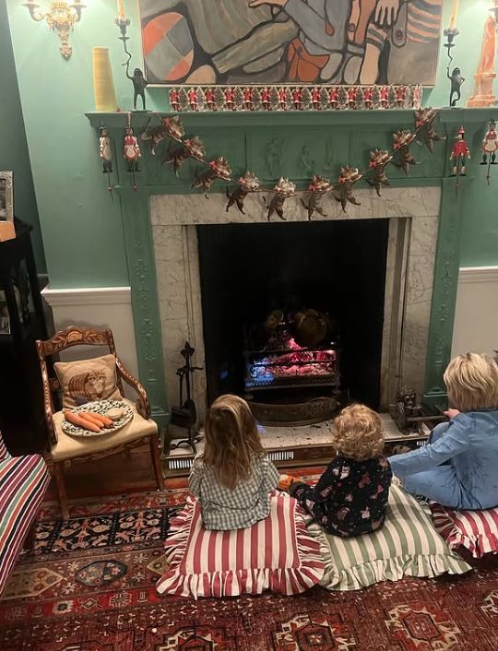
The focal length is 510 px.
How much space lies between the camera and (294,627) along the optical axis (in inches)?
75.7

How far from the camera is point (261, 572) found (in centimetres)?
206

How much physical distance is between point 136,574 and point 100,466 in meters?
0.90

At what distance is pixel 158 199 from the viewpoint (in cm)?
283

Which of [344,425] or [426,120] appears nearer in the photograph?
[344,425]

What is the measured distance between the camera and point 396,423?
128 inches

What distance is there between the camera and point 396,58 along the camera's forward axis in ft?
8.77

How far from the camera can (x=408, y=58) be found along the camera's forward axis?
8.79 ft

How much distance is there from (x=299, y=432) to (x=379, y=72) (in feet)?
6.89

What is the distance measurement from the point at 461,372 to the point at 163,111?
6.45ft

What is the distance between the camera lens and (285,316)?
3447mm

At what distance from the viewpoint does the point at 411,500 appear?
2361 millimetres

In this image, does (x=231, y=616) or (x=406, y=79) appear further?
(x=406, y=79)

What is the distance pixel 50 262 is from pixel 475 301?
259cm

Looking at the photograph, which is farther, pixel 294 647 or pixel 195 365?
pixel 195 365

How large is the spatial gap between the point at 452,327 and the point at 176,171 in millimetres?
1943

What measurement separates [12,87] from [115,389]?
76.1 inches

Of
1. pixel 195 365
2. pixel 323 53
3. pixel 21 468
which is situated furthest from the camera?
pixel 195 365

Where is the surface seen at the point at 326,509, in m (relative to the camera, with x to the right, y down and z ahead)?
(0.33, 0.79, 2.20)

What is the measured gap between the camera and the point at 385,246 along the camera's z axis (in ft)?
10.3

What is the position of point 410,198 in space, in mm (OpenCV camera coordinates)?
(931, -730, 2941)

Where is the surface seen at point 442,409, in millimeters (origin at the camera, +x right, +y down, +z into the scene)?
(1261, 551, 3336)

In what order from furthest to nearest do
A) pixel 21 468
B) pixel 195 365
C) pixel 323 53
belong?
pixel 195 365, pixel 323 53, pixel 21 468
